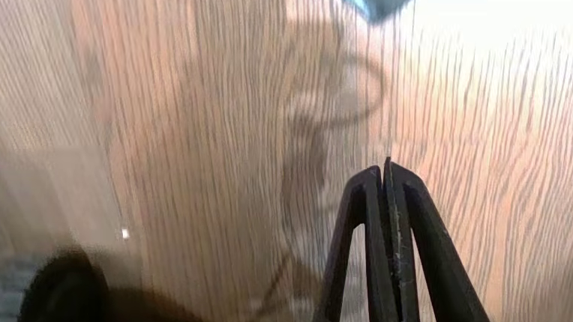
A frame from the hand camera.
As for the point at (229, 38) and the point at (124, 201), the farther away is the point at (124, 201).
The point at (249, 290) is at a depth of 53.9cm.
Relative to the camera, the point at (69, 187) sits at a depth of 51.8cm.
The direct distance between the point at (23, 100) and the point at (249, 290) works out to 28.9cm.
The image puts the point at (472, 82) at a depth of 41.6cm.
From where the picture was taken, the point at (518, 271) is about 47.8cm away.
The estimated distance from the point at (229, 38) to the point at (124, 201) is 20.4cm.
